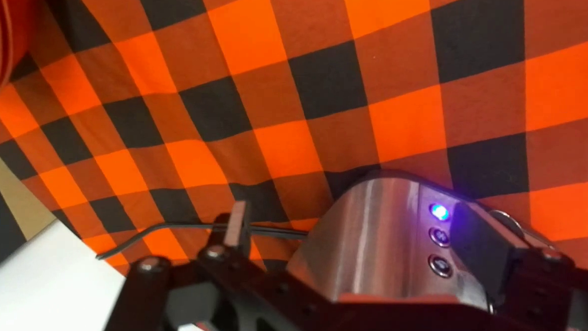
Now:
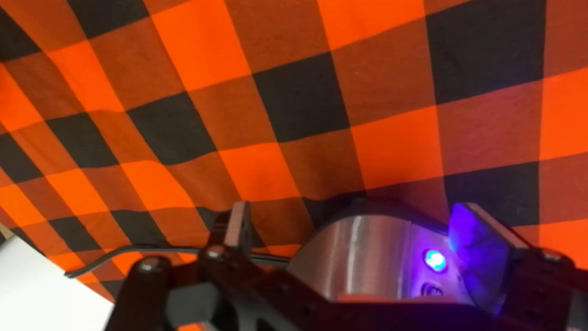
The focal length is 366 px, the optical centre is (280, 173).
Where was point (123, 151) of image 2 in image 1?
[169, 131]
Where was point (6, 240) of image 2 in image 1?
[27, 241]
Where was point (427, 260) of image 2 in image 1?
[433, 212]
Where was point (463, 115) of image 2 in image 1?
[461, 92]
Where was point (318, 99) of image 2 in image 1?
[342, 80]
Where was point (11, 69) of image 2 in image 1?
[81, 58]
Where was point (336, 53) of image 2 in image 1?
[358, 41]
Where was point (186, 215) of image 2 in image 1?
[219, 192]
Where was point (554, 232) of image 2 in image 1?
[543, 198]
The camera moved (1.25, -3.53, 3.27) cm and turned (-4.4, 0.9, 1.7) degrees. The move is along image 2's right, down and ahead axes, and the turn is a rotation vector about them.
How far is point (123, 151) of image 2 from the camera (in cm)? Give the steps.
Match in image 1: (169, 131)
Lens distortion: small
Corrected for the turn = (169, 131) rotated by (4.4, -0.9, -1.7) degrees = (160, 105)
Parallax in y = 105 - 151 = -46 px
Pixels from centre = 105 - 173 = -68 px
Depth = (focal length * move down - pixels from centre * move ahead) / parallax = (366 * (-3.53) - (-68) * 3.27) / (-46) = (-1291.98 - (-222.36)) / (-46) = -1069.62 / (-46) = 23.3 cm
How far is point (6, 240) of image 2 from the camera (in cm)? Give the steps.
Match in image 1: (27, 241)
Lens distortion: small
Corrected for the turn = (27, 241) rotated by (4.4, -0.9, -1.7) degrees = (23, 220)
Parallax in y = 220 - 240 = -20 px
Pixels from centre = 220 - 173 = 47 px
Depth = (focal length * move down - pixels from centre * move ahead) / parallax = (366 * (-3.53) - 47 * 3.27) / (-20) = (-1291.98 - 153.69) / (-20) = -1445.67 / (-20) = 72.3 cm
